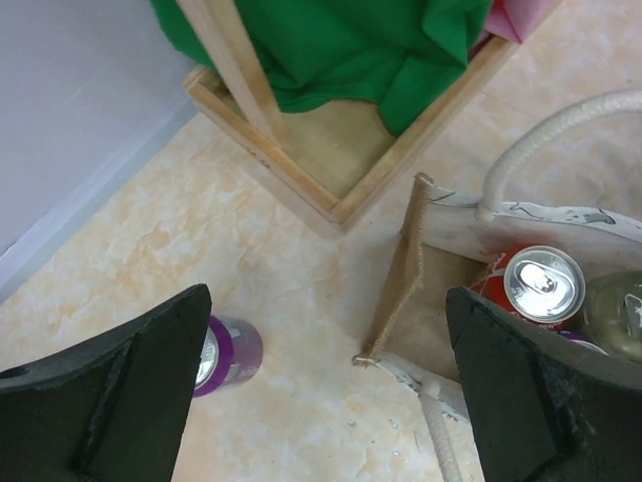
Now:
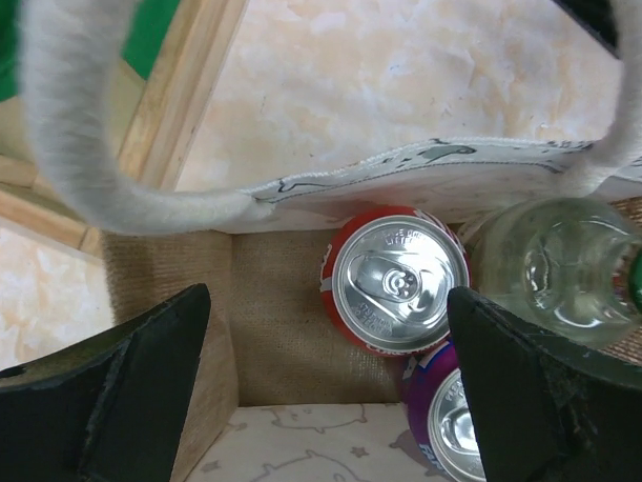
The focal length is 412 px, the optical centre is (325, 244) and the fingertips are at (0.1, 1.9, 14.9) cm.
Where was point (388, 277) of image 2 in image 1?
[538, 278]
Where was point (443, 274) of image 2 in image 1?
[569, 288]
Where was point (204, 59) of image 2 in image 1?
[434, 130]
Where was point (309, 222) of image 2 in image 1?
[467, 248]
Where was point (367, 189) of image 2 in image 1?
[535, 230]
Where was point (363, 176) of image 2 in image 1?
[549, 217]
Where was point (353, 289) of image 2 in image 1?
[515, 279]
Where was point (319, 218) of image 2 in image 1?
[476, 247]
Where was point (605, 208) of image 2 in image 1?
out of view
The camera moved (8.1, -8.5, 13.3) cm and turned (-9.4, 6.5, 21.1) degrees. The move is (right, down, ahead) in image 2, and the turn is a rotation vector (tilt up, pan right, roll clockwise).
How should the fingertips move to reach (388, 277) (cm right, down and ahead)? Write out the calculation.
Same point in image 1: (538, 278)
Lens distortion: small
Corrected for the turn = (538, 278) rotated by (9.4, -6.5, -21.1) degrees = (471, 144)
Disparity in y = 144 − 277 = -133 px
Pixels from centre = 144 − 244 = -100 px
Depth = (focal length × move down − pixels from centre × move ahead) / disparity = (412 × (-8.5) − (-100) × 13.3) / (-133) = (-3502 − (-1330)) / (-133) = -2172 / (-133) = 16.3 cm
Right of the camera = (x − centre x) × depth / focal length = (388 − 325) × 16.3 / 412 = 2.5 cm
Down from the camera = (y − centre y) × depth / focal length = (277 − 244) × 16.3 / 412 = 1.3 cm
From the fingertips = (right, down, depth) − fingertips = (2.5, 1.3, 16.3) − (0.1, 1.9, 14.9) = (2.4, -0.6, 1.4) cm
Between the fingers? maybe
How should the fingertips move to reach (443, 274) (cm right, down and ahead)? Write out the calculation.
Same point in image 1: (569, 288)
Lens distortion: small
Corrected for the turn = (569, 288) rotated by (9.4, -6.5, -21.1) degrees = (501, 143)
Disparity in y = 143 − 274 = -131 px
Pixels from centre = 143 − 244 = -101 px
Depth = (focal length × move down − pixels from centre × move ahead) / disparity = (412 × (-8.5) − (-101) × 13.3) / (-131) = (-3502 − (-1343.3)) / (-131) = -2158.7 / (-131) = 16.5 cm
Right of the camera = (x − centre x) × depth / focal length = (443 − 325) × 16.5 / 412 = 4.7 cm
Down from the camera = (y − centre y) × depth / focal length = (274 − 244) × 16.5 / 412 = 1.2 cm
From the fingertips = (right, down, depth) − fingertips = (4.7, 1.2, 16.5) − (0.1, 1.9, 14.9) = (4.6, -0.7, 1.6) cm
Between the fingers? no
